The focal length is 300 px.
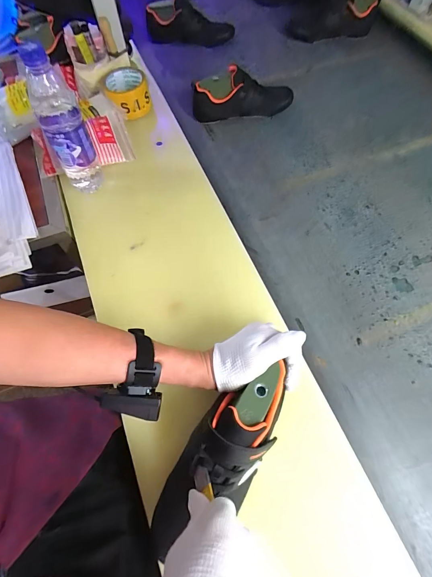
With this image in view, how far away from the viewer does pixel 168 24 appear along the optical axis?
2.713ft

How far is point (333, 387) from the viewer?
47.4 centimetres

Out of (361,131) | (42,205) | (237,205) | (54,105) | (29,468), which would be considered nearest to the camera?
(29,468)

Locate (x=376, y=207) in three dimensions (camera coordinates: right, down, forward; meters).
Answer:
(0.344, -0.173, 0.631)

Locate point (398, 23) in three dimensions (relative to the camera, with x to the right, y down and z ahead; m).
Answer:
(0.565, -0.816, 0.910)

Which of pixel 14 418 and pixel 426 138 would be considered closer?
pixel 14 418

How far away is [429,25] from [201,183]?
37.29 inches

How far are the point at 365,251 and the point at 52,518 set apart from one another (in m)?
0.62

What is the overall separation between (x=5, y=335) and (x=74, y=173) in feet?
1.27

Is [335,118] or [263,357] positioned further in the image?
[335,118]

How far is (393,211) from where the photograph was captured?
62.5 centimetres

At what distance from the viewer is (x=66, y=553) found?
298mm

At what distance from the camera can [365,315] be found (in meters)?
0.52

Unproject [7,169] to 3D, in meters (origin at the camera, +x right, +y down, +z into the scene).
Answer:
(-0.379, -0.218, 0.537)

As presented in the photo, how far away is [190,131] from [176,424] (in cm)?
63.7

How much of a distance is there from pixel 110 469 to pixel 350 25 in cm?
129.3

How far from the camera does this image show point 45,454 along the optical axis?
336 mm

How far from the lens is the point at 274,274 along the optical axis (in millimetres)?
552

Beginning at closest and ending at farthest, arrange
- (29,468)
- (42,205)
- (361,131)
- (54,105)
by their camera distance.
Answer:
(29,468)
(54,105)
(42,205)
(361,131)

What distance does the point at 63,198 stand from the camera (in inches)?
21.79

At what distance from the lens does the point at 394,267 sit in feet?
1.86

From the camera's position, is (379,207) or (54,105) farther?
(379,207)
